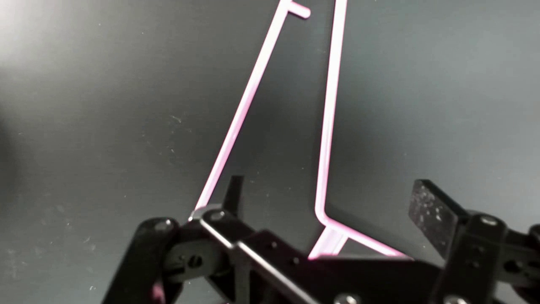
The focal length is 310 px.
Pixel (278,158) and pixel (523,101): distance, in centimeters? 17.9 cm
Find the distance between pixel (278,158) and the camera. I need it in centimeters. 24.8 cm
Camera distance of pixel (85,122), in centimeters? 26.5 cm
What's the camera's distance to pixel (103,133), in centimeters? 26.4 cm
